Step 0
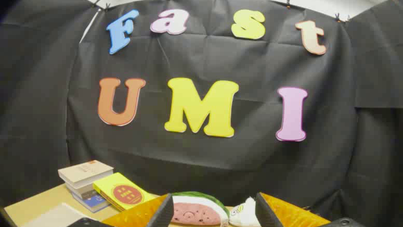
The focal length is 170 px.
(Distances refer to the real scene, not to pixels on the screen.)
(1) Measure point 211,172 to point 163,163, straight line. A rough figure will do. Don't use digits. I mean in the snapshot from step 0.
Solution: twenty-six centimetres
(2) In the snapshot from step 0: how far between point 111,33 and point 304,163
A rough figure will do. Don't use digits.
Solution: one hundred fifty-six centimetres
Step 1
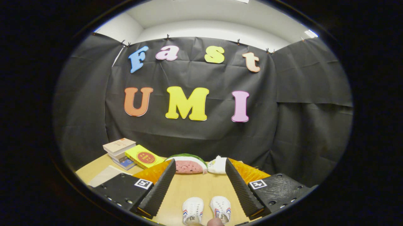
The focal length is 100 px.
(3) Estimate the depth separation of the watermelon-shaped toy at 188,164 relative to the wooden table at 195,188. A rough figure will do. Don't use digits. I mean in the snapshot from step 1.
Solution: fourteen centimetres
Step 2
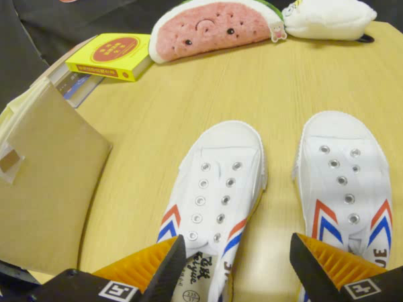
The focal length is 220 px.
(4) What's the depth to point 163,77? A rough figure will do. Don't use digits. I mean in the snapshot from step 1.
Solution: eighty-three centimetres
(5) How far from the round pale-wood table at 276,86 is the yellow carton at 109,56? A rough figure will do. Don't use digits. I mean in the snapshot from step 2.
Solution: forty-three centimetres
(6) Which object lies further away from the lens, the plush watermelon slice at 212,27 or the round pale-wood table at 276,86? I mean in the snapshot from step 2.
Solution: the plush watermelon slice
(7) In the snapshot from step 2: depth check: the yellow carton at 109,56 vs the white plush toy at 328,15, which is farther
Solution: the yellow carton
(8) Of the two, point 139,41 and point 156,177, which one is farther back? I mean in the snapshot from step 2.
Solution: point 139,41
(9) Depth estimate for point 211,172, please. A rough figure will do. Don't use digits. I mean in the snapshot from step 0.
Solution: seventy-nine centimetres
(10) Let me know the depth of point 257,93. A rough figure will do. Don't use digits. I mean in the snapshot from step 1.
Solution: eighty-five centimetres
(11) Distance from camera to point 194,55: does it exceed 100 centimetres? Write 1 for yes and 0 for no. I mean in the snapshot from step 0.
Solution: 0
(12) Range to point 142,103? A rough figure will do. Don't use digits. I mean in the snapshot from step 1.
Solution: eighty-two centimetres
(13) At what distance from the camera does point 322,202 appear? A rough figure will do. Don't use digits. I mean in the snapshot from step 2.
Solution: fourteen centimetres
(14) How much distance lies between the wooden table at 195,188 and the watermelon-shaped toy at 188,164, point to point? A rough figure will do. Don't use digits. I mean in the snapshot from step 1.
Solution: nineteen centimetres
